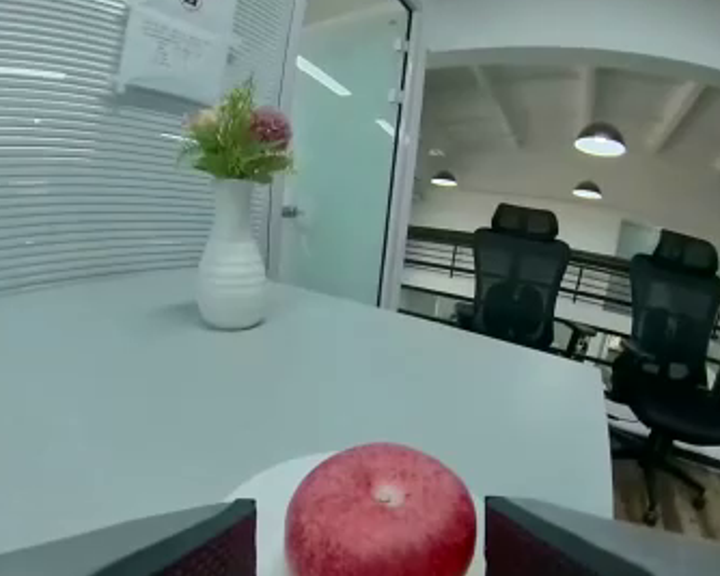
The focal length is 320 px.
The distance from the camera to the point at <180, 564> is 1.8 inches.
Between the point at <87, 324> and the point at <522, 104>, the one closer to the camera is the point at <87, 324>.
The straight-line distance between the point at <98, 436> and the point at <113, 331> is 10.2 inches.
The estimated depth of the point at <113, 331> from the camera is 15.4 inches.
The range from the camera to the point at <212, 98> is 36.6 inches.
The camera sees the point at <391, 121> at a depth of 77.5 inches.
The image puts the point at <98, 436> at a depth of 7.3 inches.
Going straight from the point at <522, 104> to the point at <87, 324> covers 192.8 inches.
